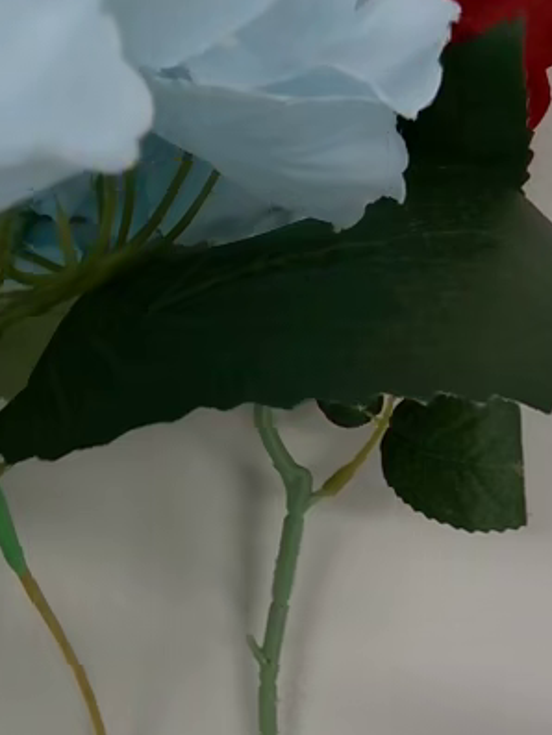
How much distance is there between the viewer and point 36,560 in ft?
0.766

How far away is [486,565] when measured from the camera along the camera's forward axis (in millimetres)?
210

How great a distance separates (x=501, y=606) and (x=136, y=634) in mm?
117

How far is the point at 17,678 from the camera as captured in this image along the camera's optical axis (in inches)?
9.76

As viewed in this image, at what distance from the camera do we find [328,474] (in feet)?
0.690

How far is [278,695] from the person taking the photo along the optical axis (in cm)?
23.2

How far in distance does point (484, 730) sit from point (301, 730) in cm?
5.9

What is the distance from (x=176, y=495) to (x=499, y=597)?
0.100 metres

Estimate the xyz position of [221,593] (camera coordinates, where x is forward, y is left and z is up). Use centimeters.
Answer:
(22.6, 1.7, -7.2)

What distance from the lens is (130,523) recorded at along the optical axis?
0.736ft

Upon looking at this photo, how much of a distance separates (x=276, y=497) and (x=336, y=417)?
3.4 cm

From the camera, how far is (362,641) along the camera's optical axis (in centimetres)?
22.3

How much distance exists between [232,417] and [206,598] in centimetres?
6.2

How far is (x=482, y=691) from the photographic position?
221mm

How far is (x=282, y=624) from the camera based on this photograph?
0.739 ft

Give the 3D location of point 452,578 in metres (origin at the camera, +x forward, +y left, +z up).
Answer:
(0.213, -0.052, -0.062)

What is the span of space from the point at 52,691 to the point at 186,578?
7.4cm

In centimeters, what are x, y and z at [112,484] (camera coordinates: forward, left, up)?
(22.2, 5.1, -3.6)
